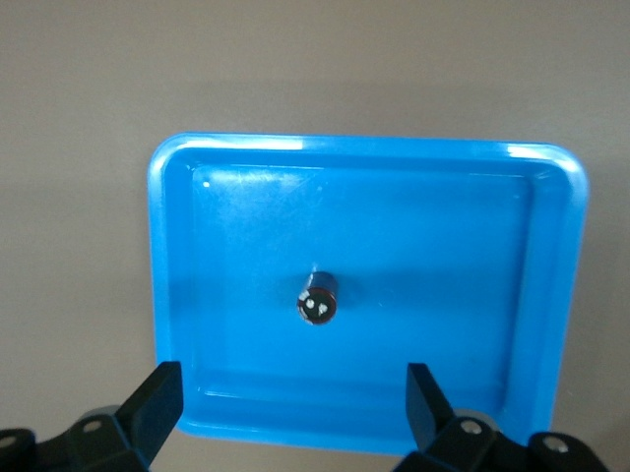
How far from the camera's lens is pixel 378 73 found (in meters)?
0.298

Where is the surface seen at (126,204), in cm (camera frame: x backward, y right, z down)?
(-33.1, -16.7, -3.2)

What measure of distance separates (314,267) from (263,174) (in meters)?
0.089

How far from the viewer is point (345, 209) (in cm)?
31.6

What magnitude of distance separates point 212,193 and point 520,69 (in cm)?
26.3

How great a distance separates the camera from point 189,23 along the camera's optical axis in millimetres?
301

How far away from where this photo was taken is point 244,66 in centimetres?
30.4

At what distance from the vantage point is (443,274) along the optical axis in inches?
12.63

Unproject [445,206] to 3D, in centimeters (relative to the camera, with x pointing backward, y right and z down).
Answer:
(-31.0, 10.4, -2.7)

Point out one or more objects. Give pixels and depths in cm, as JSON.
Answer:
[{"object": "capacitor", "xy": [317, 297], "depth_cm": 28.0}, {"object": "blue tray", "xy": [172, 295], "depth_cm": 31.9}]

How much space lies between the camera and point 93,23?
30.6 cm

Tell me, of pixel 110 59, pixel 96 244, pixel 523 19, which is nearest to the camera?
pixel 523 19

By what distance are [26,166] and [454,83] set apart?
36.8 centimetres

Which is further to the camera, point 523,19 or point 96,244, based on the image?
point 96,244

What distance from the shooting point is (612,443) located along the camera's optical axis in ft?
1.113

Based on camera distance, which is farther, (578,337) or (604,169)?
(578,337)

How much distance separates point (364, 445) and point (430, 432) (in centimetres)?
23.9

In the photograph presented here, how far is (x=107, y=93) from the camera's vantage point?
31.5 centimetres
